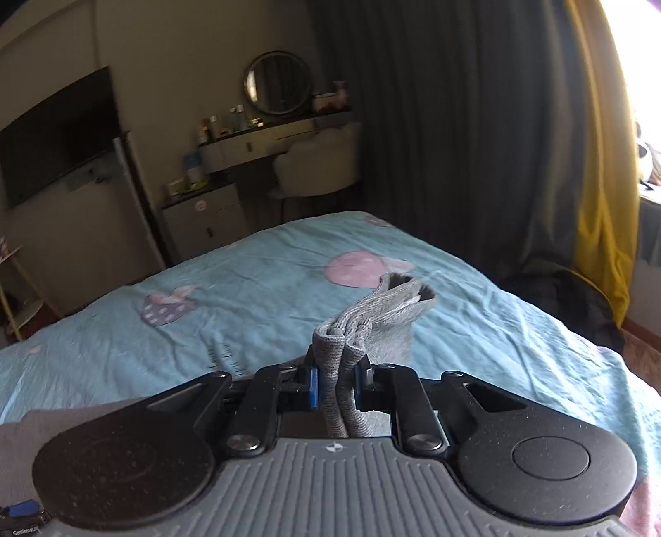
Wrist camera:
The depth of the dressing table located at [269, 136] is 1.398 metres.
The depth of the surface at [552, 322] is 0.331 metres.
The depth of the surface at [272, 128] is 1.390 metres.
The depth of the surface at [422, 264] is 0.497 metres.
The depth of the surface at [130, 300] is 0.561 metres.
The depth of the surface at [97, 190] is 1.428 metres.
